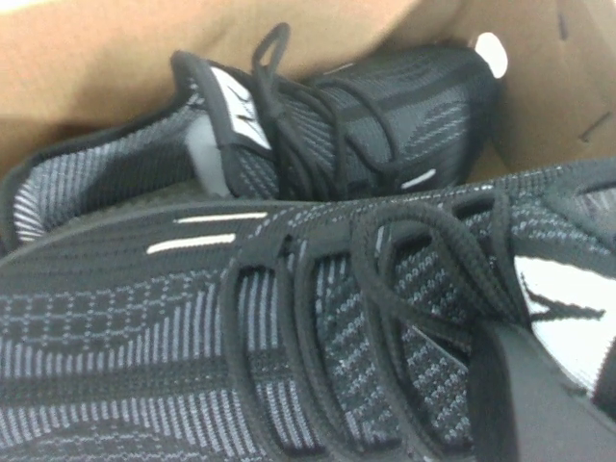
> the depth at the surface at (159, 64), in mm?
269
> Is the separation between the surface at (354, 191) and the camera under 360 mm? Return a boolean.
True
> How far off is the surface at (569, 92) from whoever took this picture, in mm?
296
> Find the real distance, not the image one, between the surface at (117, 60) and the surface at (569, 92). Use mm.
219
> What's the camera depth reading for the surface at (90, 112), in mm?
279
